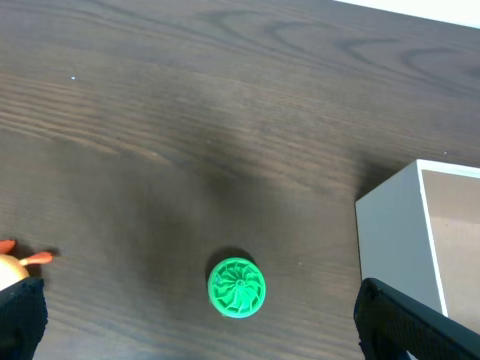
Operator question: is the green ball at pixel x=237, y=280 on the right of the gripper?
Yep.
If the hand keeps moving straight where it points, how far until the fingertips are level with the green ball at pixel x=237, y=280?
149 mm.
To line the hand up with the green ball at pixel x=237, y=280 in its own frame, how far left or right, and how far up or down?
Right: 37 mm; down: 134 mm.
